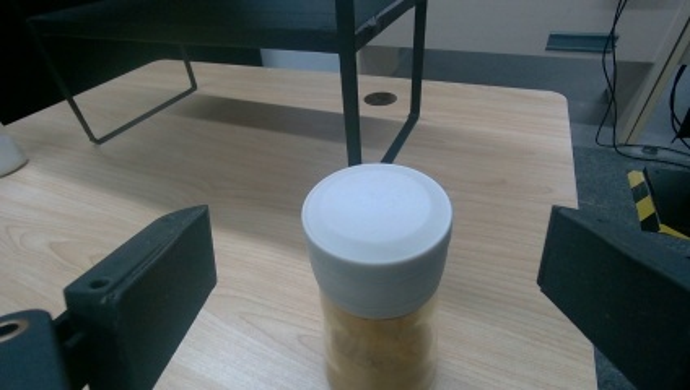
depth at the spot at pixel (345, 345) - 0.209 m
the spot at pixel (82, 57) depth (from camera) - 1.089 m
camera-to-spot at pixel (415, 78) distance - 0.551 m
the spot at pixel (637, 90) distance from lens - 1.493 m
